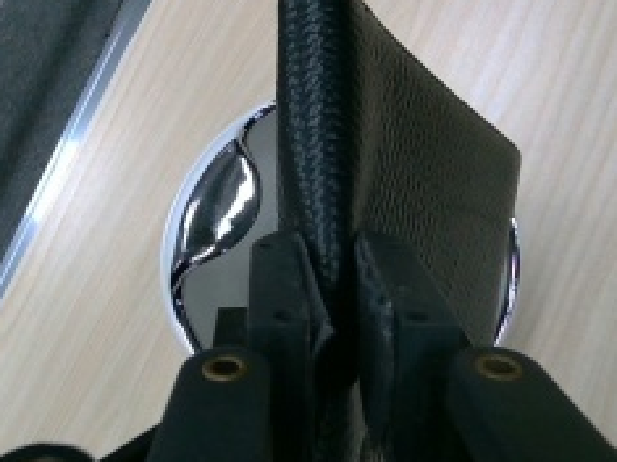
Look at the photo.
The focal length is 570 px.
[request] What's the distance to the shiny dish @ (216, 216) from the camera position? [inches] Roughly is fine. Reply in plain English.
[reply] 7 inches from the camera.
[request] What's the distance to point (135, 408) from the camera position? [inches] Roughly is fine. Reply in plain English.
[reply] 12 inches from the camera.
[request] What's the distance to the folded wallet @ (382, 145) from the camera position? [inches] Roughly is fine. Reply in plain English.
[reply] 5 inches from the camera.
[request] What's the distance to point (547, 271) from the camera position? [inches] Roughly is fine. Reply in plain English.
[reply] 11 inches from the camera.
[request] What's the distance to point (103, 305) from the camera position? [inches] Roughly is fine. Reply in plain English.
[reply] 13 inches from the camera.
